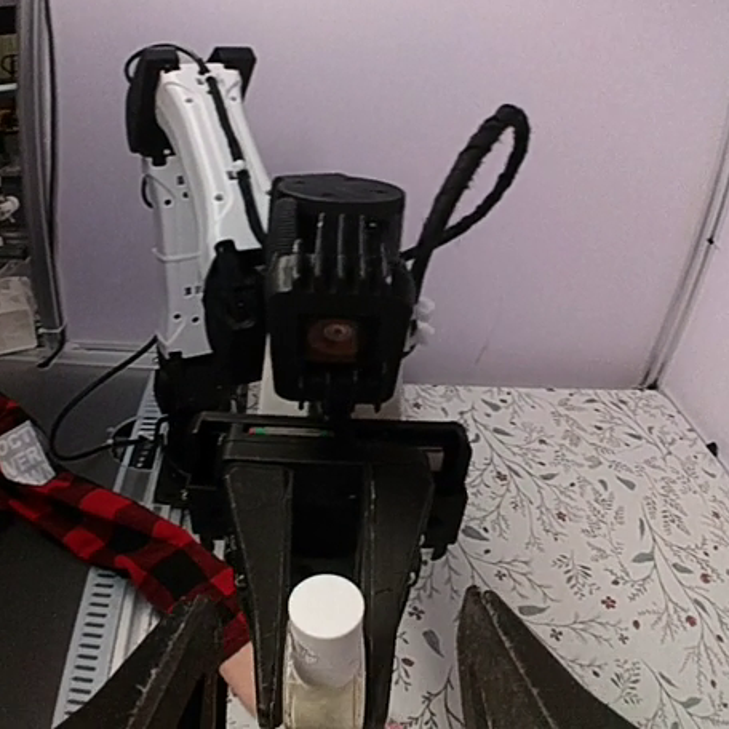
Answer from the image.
**Question:** With depth held fixed, what translation aligns the gripper with the bottle? Use a full sentence.
**Answer:** To center the bottle on the tool axis, the gripper moves 2 mm to the left and 14 mm down.

**Question:** how far ahead along the gripper direction is the white cap
Use a full sentence.
**Answer:** Looking down the gripper's axis, the fingertips are behind the white cap by 7 mm.

**Question:** From where this photo was taken, how far away is the bottle? Use a full sentence.
**Answer:** The distance between the camera and the bottle comes out to 100 mm.

